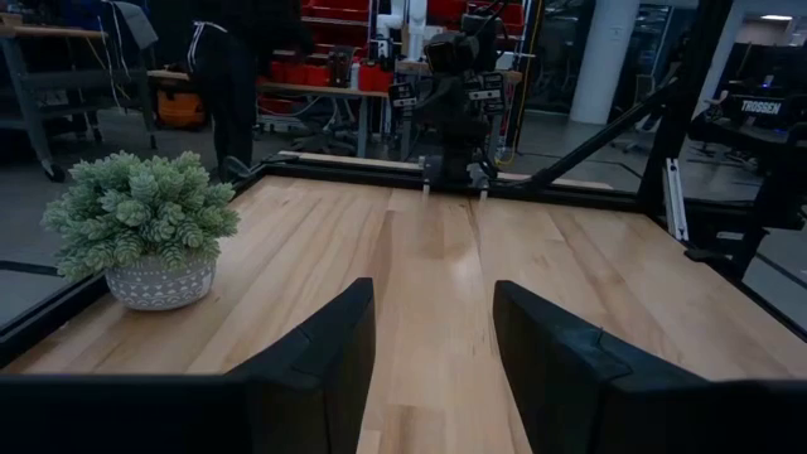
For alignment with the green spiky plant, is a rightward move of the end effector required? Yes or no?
No.
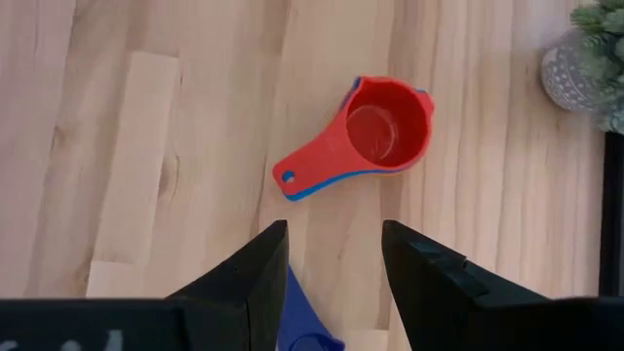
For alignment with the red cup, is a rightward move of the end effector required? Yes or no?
Yes.
